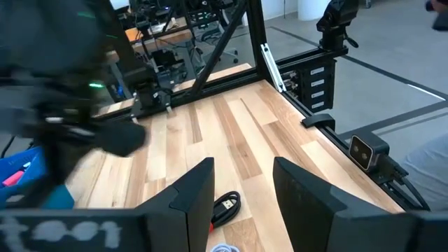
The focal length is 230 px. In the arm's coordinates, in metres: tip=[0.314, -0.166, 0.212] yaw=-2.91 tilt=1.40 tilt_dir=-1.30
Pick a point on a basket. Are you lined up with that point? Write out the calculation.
Basket: pixel (59, 200)
Spot straight below the gripper: below the image
Gap right in the image: about -0.355 m
Gap up in the image: about 0.200 m
Image right, in the arm's axes = (cos(yaw), sin(yaw)) = (cos(-2.91), sin(-2.91)) = (-0.973, -0.230)
Image up, in the arm's axes = (-sin(yaw), cos(yaw)) = (0.230, -0.973)
Move = gap right * image right + gap up * image up = -0.355 * (-0.973, -0.230) + 0.200 * (0.230, -0.973) = (0.391, -0.113) m
Goal = tip + move = (0.314, -0.166) + (0.391, -0.113) = (0.705, -0.279) m
Distance to move = sqrt(0.391^2 + (-0.113)^2) = 0.407 m
Lined up (within 0.02 m)? 0.407 >= 0.02, so no
